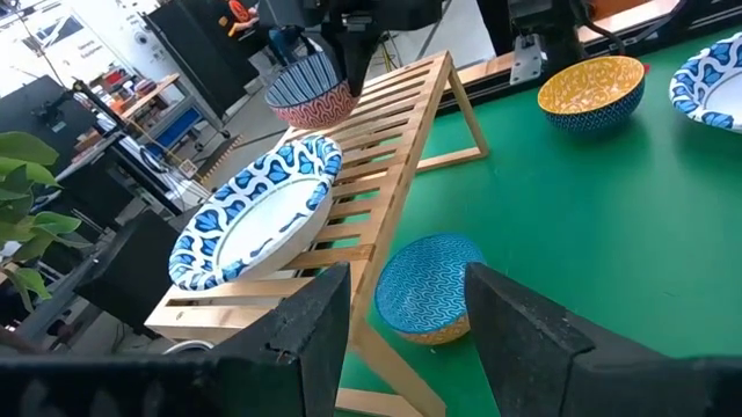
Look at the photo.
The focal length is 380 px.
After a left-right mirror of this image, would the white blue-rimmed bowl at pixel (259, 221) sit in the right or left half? right
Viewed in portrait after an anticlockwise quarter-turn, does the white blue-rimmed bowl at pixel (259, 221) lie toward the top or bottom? bottom
